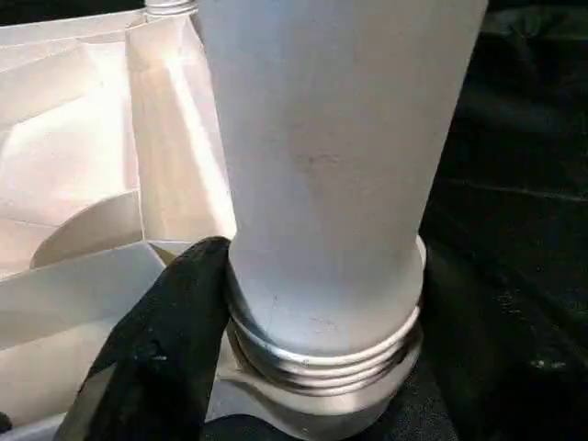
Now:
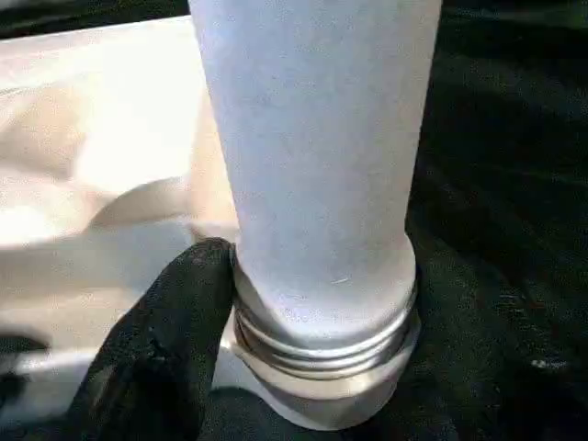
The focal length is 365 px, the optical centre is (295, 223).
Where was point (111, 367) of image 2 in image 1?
on the gripper
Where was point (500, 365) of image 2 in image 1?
on the gripper
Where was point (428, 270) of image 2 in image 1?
on the gripper
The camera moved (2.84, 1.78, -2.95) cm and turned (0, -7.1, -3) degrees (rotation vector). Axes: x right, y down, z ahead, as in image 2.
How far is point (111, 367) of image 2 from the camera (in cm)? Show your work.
Match in image 1: it moves with the camera, so can't triangulate
Depth ~ 6.4 cm
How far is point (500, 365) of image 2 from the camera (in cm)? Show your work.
Match in image 1: it moves with the camera, so can't triangulate
Depth ~ 6.7 cm
